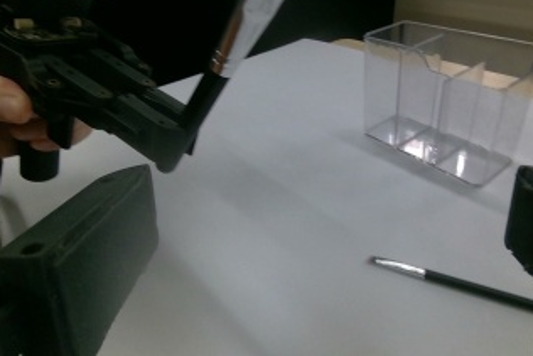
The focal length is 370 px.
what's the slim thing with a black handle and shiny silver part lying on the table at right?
Brush
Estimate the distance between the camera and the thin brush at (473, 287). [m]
0.215 m, roughly.
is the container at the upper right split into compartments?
Yes, it has dividers inside.
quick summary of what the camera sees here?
A white table with a clear divided container and a brush lying on it, while a hand at the upper left holds a black device near another brush, and black gripper fingers show at the edges.
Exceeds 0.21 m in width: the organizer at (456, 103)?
Nope.
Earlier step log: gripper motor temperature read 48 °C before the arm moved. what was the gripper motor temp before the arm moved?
The gripper motor was at 48 °C.
